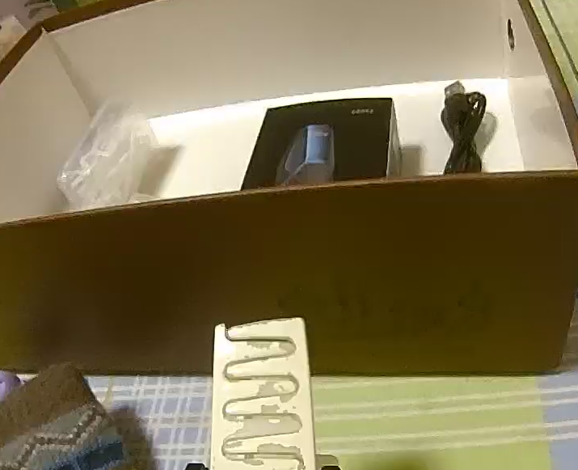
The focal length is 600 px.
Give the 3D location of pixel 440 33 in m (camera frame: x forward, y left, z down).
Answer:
(0.403, -0.106, -0.145)

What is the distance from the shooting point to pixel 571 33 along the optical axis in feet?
1.49

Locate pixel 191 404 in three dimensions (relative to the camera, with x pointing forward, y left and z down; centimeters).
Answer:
(29.6, 5.0, 8.6)

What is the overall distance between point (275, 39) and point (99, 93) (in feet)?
0.52

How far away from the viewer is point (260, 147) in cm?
35.3

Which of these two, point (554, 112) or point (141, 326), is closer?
point (554, 112)

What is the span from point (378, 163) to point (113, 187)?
177 mm

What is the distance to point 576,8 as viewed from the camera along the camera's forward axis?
48.4cm

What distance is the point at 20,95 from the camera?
411 millimetres

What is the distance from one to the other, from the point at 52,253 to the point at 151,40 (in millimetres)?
250

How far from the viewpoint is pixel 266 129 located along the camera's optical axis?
0.36 metres

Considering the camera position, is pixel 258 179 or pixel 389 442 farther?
pixel 258 179

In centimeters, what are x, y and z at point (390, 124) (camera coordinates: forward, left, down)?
(33.9, -5.8, -6.4)

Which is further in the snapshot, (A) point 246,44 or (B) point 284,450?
(A) point 246,44

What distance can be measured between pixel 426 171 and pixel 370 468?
192mm

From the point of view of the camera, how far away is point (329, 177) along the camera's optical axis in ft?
1.04

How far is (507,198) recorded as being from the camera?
0.19 meters

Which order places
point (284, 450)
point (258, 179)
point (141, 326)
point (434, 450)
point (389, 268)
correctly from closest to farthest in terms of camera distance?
point (284, 450), point (389, 268), point (434, 450), point (141, 326), point (258, 179)

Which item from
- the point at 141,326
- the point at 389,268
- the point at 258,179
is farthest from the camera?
the point at 258,179

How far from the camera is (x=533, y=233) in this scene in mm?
198

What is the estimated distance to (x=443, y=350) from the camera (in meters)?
0.26

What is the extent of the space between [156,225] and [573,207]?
0.487ft

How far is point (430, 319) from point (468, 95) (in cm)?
19.3
